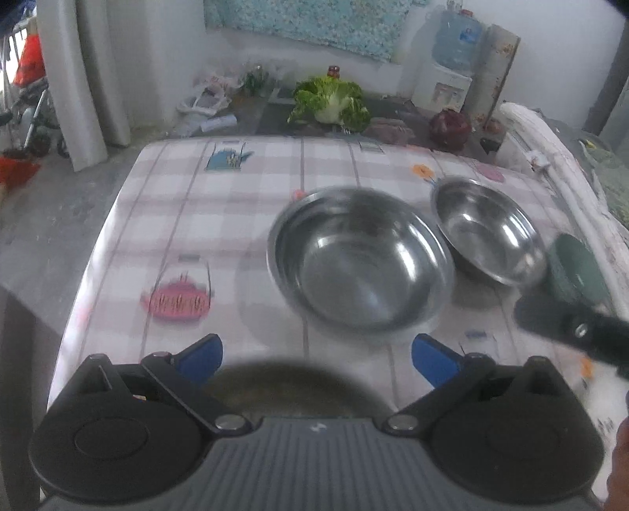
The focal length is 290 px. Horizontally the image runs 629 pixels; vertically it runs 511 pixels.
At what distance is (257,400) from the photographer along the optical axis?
0.638ft

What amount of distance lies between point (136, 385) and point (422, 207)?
14.47 inches

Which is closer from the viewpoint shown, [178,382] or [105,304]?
[178,382]

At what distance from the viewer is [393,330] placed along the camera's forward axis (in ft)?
0.759

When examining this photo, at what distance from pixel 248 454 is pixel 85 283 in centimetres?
32.0

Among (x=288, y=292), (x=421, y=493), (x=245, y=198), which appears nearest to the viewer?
(x=421, y=493)

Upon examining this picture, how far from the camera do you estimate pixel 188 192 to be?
1.115 ft

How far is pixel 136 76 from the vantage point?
1059mm

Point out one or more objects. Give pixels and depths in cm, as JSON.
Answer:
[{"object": "cabbage", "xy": [332, 102], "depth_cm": 51.1}, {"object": "checked tablecloth", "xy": [244, 204], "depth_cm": 33.4}, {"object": "steel bowl", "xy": [360, 261], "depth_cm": 29.7}]

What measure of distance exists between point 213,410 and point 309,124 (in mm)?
584

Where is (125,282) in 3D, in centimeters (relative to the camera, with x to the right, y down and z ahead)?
(-20.0, 1.5, 26.0)

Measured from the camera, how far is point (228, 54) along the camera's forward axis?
148.1 centimetres

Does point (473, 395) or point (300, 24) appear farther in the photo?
point (300, 24)

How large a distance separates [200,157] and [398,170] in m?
0.292

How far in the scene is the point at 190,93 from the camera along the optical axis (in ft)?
4.609

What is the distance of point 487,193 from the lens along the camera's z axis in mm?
337

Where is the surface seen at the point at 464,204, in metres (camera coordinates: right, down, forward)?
(0.198, -0.085, 0.352)

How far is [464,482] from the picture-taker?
3.8 centimetres
